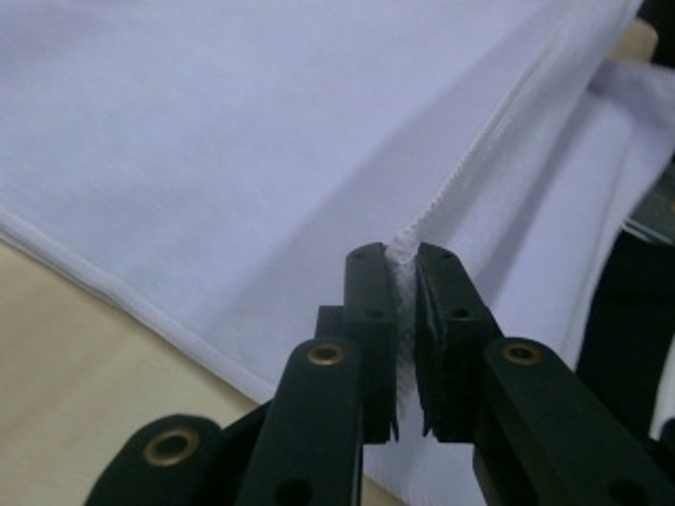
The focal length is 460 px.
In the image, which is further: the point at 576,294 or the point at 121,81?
the point at 121,81

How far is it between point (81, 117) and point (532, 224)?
0.730 ft

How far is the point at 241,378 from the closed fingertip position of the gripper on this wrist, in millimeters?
83

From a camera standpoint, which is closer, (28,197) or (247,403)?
(247,403)

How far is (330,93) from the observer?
0.798 ft

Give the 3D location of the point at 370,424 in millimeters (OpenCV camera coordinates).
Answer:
(6, 30, 78)

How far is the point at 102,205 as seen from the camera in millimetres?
192

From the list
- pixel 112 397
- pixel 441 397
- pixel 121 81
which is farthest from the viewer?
pixel 121 81

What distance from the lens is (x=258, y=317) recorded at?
17.5 cm

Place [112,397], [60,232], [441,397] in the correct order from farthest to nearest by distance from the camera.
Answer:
[60,232] > [112,397] > [441,397]

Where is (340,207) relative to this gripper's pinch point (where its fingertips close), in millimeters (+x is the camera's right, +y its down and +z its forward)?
(-13, -27, 91)

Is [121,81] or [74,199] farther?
[121,81]

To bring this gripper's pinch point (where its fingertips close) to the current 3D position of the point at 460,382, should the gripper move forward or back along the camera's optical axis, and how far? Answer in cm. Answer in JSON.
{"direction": "back", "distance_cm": 3.6}

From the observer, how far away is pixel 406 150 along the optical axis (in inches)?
8.83

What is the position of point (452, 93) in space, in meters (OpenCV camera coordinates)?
(0.065, -0.090, 0.254)

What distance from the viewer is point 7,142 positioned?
0.695ft

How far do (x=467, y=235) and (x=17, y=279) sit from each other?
169 mm

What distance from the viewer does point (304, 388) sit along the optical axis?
0.06 metres

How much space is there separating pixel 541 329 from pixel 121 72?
0.776 feet

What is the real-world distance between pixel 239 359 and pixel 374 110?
0.14 m

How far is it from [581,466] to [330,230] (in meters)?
0.15

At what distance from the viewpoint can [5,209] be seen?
0.623 feet

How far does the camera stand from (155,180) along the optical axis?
0.20m

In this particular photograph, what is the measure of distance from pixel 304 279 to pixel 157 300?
56 mm

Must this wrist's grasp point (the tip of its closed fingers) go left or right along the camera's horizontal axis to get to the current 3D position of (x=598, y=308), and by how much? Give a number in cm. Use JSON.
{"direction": "right", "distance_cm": 15.6}

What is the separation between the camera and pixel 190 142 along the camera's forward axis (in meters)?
0.22

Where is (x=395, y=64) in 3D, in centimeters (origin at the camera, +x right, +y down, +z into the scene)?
(3.4, -11.0, 26.3)
